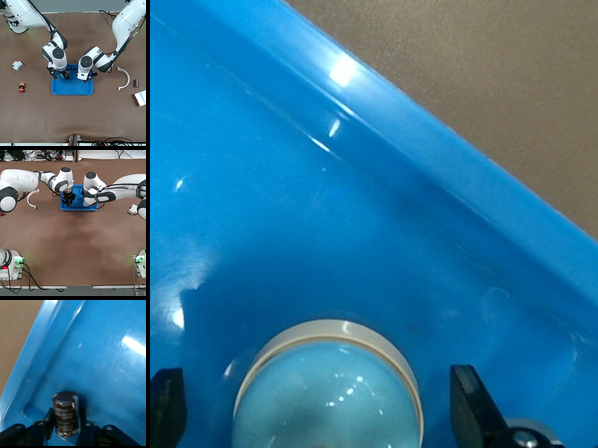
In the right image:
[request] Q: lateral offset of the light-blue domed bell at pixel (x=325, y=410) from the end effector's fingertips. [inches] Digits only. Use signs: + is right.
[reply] +0.2
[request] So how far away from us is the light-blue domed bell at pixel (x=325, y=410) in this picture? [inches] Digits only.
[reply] 5.2
